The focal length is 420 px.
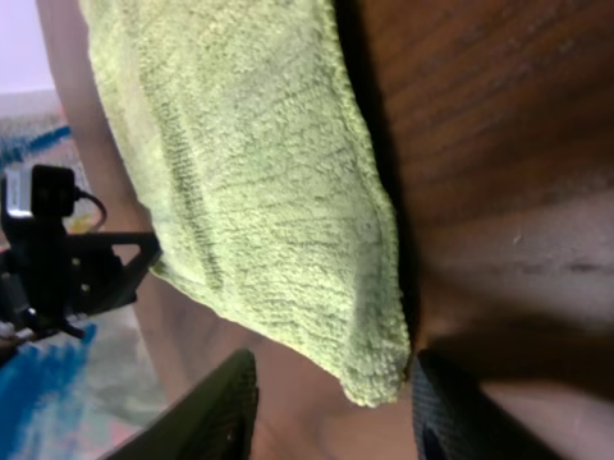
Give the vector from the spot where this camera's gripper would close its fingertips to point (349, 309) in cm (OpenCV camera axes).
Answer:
(0.5, -1.4, 1.2)

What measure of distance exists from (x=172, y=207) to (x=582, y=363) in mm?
209

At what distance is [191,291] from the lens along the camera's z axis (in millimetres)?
275

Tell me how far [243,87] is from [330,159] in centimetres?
4.3

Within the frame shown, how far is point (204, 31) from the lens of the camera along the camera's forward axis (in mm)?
132

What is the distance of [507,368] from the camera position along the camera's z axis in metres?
0.07

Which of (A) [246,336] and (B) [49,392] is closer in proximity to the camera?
(A) [246,336]

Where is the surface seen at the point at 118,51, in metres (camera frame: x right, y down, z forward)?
(-0.111, -0.105, 0.250)

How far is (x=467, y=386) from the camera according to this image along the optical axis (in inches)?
2.81

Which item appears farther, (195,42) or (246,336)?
(246,336)

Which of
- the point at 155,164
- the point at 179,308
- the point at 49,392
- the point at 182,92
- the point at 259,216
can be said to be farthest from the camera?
the point at 49,392

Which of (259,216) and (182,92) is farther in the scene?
(182,92)

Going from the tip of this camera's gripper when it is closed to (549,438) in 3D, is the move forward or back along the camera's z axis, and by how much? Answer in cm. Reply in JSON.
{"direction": "back", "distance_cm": 2.5}

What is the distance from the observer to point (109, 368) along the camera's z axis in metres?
1.20

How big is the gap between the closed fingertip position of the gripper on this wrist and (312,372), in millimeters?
61

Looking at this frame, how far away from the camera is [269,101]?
0.10 meters

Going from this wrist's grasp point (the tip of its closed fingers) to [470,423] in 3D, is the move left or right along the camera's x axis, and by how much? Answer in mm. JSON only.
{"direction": "right", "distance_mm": 18}

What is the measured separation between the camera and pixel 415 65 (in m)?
0.07

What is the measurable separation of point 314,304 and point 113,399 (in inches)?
50.47

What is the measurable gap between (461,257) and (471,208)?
0.033 feet

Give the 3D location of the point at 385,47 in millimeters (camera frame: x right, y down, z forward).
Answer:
(14, -33, 74)

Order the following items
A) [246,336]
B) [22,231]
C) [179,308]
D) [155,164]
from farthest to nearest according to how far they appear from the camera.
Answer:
[179,308] > [22,231] > [155,164] > [246,336]

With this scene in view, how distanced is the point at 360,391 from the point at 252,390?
2.6 centimetres

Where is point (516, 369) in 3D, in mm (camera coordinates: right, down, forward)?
(38, 25, 72)

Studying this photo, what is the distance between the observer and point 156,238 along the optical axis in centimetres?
31.9

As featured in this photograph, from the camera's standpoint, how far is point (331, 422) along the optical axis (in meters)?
0.15

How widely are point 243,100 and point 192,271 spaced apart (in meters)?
0.15
